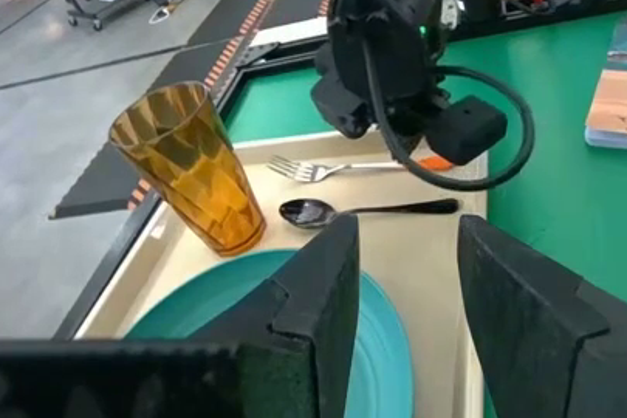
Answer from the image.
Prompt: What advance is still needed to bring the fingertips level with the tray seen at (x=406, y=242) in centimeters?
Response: 30.0 centimeters

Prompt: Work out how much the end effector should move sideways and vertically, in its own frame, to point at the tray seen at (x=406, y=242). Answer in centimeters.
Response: 2.7 centimeters right, 17.7 centimeters down

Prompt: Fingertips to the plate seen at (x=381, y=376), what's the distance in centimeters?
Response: 27.5 centimeters

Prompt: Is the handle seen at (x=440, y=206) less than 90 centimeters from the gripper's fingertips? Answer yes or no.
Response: Yes

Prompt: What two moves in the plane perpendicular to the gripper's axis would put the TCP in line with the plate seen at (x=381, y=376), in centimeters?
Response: 0.2 centimeters right, 21.1 centimeters down

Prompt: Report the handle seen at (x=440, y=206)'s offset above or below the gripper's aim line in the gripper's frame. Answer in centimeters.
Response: 15.3 centimeters down

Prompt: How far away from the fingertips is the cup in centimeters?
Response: 35.6 centimeters

